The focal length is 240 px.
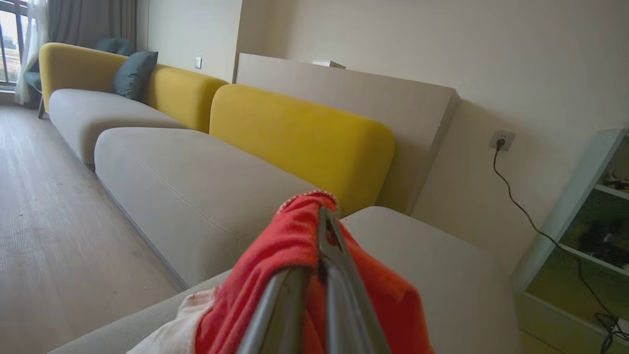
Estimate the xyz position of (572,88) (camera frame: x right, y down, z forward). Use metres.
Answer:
(0.960, -0.323, 0.856)

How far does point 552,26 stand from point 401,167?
780 millimetres

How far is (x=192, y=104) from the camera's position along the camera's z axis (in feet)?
4.470

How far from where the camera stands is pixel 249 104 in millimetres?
1133

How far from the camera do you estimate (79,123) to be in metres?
1.092

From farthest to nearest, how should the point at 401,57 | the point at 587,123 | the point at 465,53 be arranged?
the point at 401,57 → the point at 465,53 → the point at 587,123

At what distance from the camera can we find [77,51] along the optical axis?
1561mm

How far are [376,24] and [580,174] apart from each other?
3.668 ft

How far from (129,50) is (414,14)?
2.309 m

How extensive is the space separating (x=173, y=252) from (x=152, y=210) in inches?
5.61

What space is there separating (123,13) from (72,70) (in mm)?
972

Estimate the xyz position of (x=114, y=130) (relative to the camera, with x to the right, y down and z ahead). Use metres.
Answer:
(-0.864, -0.191, 1.019)

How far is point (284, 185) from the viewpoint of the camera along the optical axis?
0.812 metres

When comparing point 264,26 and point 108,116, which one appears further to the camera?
point 264,26

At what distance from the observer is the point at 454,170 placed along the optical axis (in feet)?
3.641

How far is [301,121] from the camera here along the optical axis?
97.0 cm

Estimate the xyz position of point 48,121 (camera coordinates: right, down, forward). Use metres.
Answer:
(-1.981, -0.396, 1.705)

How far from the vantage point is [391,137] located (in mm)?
887

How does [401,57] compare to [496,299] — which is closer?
[496,299]

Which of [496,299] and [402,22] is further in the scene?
[402,22]

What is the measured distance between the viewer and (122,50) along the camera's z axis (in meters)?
2.014

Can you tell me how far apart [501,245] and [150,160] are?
1.417 m

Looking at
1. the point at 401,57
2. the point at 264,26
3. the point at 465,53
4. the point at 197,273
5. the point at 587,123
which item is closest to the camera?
the point at 197,273
